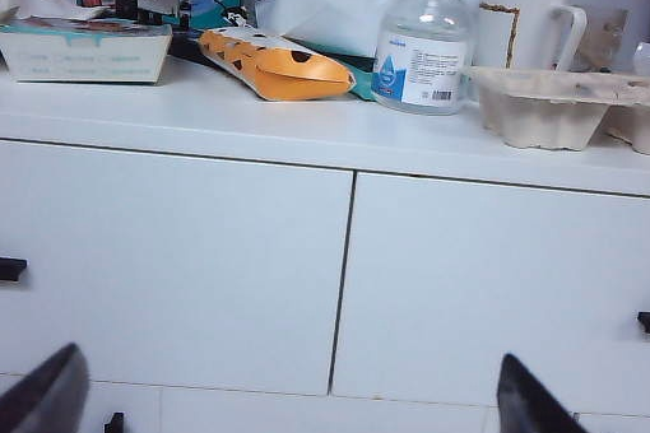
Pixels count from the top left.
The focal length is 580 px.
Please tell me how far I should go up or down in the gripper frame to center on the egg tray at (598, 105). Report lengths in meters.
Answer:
down: 0.121 m
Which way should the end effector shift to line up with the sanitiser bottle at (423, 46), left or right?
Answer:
right
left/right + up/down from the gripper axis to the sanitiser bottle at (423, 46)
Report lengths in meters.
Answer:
right: 0.068 m; down: 0.108 m
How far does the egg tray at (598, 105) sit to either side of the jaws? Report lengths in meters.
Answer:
right: 0.188 m
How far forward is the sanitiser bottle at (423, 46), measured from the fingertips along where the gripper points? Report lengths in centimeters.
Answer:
38.9 cm
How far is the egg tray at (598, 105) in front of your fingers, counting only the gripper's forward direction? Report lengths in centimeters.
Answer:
31.4 cm
